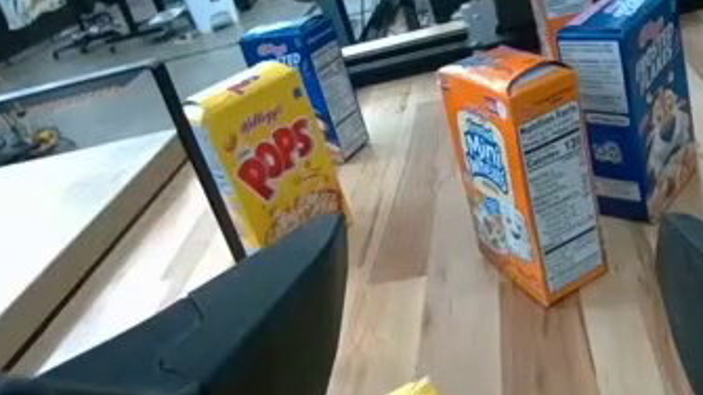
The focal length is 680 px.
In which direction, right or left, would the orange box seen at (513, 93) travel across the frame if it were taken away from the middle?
Right
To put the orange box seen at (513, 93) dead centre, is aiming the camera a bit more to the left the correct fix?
No
